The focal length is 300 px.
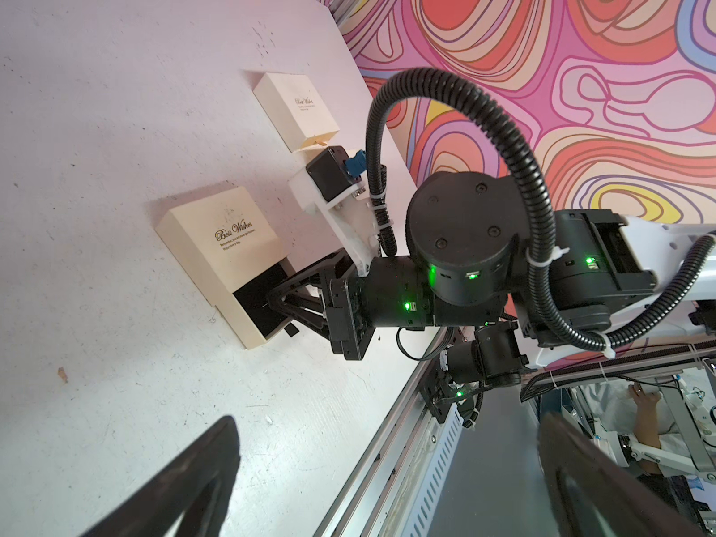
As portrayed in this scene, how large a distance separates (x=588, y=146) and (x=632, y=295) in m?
0.52

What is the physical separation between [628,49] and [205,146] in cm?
69.8

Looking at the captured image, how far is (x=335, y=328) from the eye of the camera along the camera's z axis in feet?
0.78

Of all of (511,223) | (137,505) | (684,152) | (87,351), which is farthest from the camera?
(684,152)

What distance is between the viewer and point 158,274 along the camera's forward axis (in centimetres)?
26.5

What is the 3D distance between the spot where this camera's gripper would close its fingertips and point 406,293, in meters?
0.14

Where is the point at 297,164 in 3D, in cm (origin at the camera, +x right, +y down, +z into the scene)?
(-8.3, -13.9, 43.5)

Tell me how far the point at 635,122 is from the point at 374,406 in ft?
2.13

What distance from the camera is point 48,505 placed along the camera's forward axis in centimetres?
18.7

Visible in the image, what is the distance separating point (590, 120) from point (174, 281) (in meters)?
0.72

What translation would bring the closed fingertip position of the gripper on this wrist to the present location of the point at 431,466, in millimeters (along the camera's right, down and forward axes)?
(93, 206, 314)

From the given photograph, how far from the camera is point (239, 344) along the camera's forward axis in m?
0.29

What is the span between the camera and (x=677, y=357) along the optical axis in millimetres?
552

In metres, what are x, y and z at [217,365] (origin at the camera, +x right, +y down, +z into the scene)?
(-0.119, 0.078, 0.273)

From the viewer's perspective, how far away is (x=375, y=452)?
1.165ft

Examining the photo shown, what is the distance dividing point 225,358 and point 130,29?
326mm

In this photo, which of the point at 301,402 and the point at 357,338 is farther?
the point at 301,402

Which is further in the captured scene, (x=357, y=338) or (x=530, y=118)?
(x=530, y=118)

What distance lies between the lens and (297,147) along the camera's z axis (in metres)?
0.43

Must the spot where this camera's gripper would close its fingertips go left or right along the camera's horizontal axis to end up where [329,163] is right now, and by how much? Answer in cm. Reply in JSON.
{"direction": "left", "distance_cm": 2.9}

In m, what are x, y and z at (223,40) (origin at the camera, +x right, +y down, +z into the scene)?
(-0.177, -0.286, 0.415)

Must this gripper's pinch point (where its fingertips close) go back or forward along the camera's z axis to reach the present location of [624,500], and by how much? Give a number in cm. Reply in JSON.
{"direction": "back", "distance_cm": 3.8}

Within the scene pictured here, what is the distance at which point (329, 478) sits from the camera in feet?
1.01

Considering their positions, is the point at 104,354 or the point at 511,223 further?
the point at 104,354

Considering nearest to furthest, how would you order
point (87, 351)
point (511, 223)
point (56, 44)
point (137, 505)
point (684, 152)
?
point (137, 505) < point (511, 223) < point (87, 351) < point (56, 44) < point (684, 152)

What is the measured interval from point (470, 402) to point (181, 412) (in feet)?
1.48

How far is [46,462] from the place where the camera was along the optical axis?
19.2 centimetres
